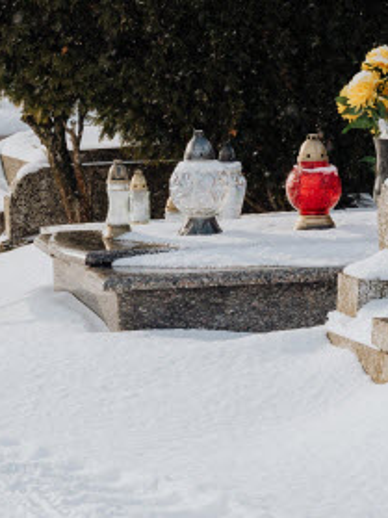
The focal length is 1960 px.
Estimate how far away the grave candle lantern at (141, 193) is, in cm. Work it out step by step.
Opposite edges: (138, 168), (140, 224)
Actual size ≈ 29.0 cm
Size in the image = √((140 - 138)² + (224 - 168)²) = 56 px
Distance = focal length × actual size / size in the image = 1960 × 29.0 / 56 = 1015.0 cm
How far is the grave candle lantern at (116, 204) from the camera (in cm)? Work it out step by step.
Opposite edges: (117, 160), (117, 237)
Actual size ≈ 38.1 cm
Size in the image = 237 - 160 = 77 px
Distance = focal length × actual size / size in the image = 1960 × 38.1 / 77 = 969.8 cm
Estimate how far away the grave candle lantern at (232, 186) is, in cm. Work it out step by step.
Opposite edges: (230, 145), (232, 218)
Actual size ≈ 36.9 cm
Size in the image = √((232 - 230)² + (218 - 145)²) = 73 px
Distance = focal length × actual size / size in the image = 1960 × 36.9 / 73 = 990.7 cm
